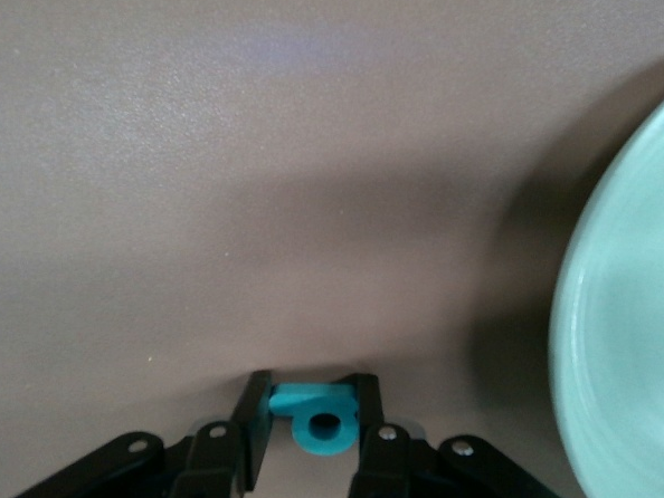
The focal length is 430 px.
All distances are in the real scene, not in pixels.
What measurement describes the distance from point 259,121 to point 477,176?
0.074 m

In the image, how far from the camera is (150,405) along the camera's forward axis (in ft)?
0.528

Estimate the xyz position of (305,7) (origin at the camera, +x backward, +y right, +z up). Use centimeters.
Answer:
(-13.3, -0.8, 7.5)

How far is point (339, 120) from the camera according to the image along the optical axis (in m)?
0.140

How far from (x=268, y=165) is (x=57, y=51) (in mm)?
75

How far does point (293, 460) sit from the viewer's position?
6.49 inches

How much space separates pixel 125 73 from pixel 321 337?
10.9 centimetres

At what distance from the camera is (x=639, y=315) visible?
0.143m

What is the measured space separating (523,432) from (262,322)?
0.347 ft

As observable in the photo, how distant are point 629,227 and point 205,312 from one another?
0.144 metres

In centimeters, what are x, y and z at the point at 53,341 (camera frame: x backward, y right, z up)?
(-15.6, -10.0, -3.3)

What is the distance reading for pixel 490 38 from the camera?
0.439ft

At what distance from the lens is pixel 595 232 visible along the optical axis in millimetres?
128

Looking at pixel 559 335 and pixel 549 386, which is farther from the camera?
pixel 549 386

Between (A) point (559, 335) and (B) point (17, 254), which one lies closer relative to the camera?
(A) point (559, 335)

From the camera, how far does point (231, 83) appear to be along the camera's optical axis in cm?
13.8

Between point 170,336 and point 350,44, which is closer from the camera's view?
point 350,44

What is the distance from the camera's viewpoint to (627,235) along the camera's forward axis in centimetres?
13.6

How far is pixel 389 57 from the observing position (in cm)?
13.6

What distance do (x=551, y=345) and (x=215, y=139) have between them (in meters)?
0.123

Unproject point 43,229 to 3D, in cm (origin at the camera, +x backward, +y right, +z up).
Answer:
(-14.8, -9.8, 0.7)
